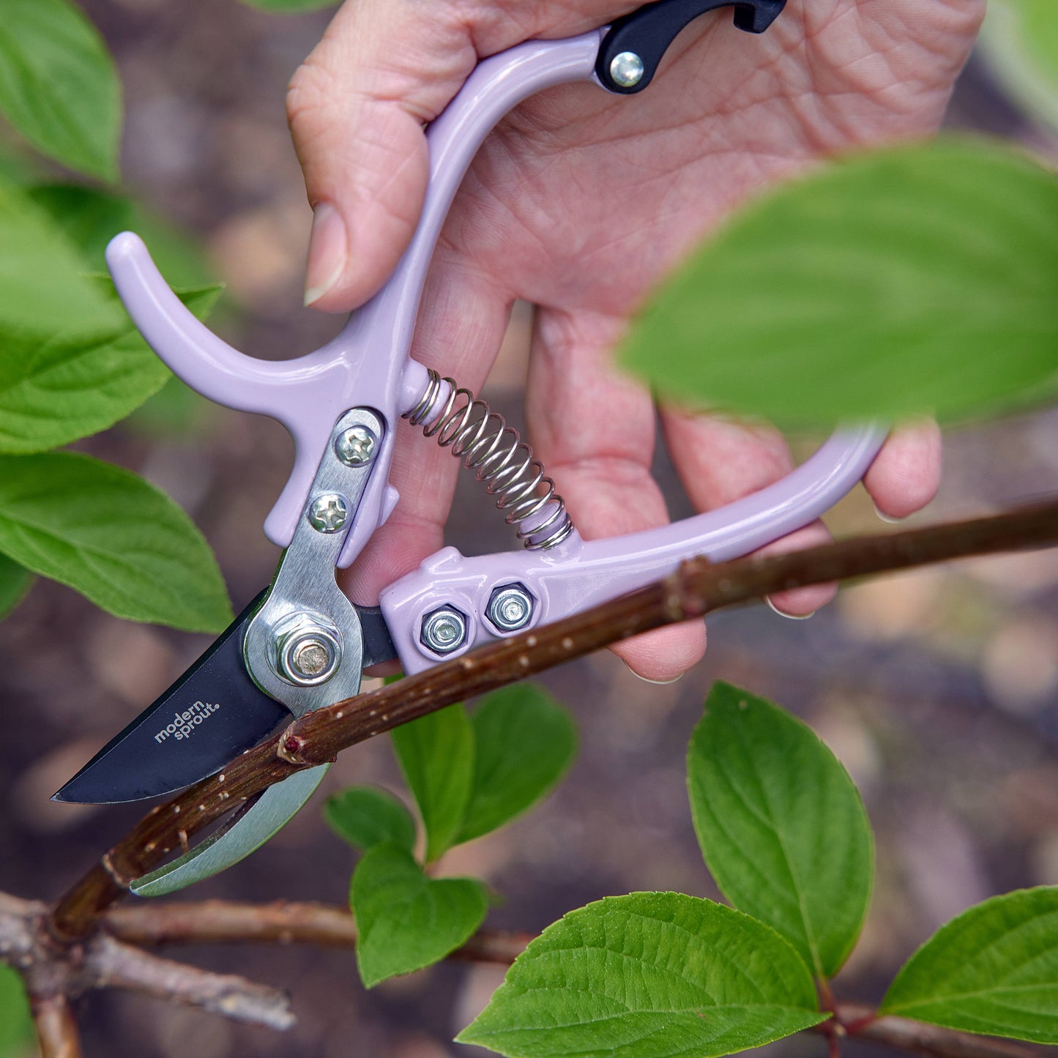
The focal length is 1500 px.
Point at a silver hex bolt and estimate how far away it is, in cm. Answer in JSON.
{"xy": [304, 649], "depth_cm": 26.3}
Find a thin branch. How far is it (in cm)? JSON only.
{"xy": [272, 926], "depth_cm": 28.0}
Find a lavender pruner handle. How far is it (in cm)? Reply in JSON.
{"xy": [373, 326], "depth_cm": 26.9}
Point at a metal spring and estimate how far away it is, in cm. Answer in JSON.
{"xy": [493, 460], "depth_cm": 28.2}
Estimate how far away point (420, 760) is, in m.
0.294
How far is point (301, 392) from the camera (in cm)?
26.5
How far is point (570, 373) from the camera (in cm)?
35.0
